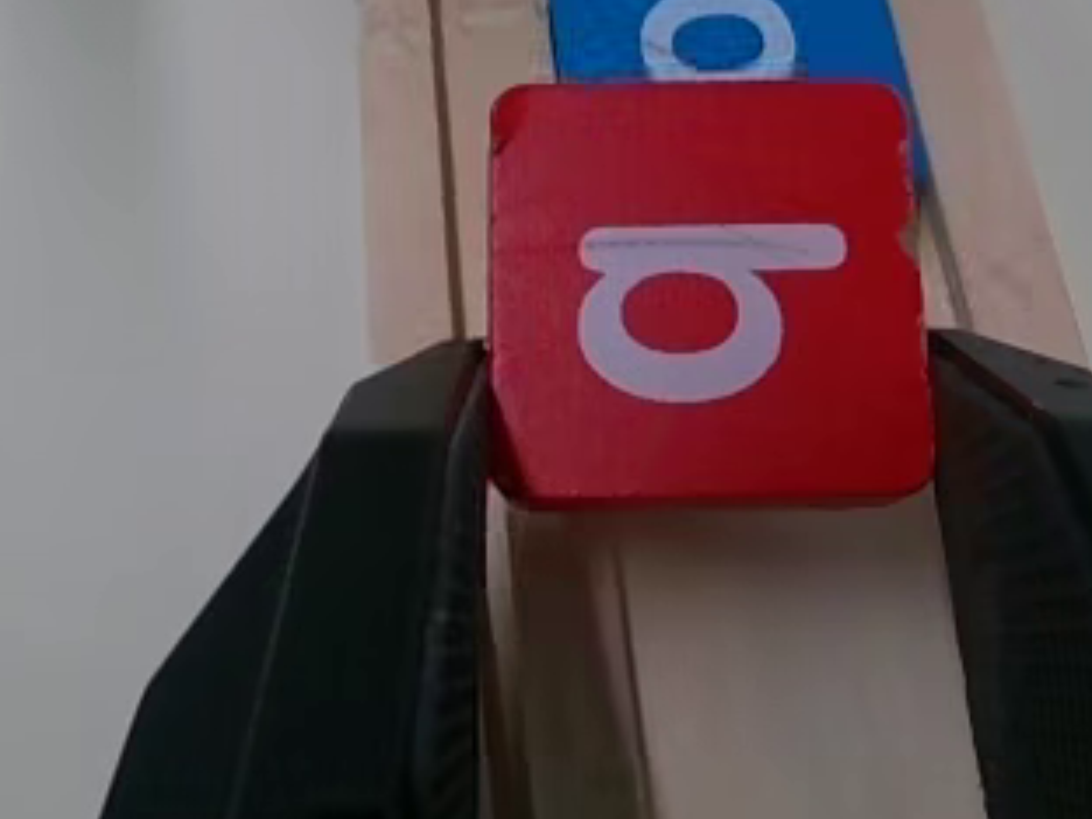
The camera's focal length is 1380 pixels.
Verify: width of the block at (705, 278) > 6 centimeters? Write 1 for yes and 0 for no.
0
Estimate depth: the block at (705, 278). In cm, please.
9.7 centimeters
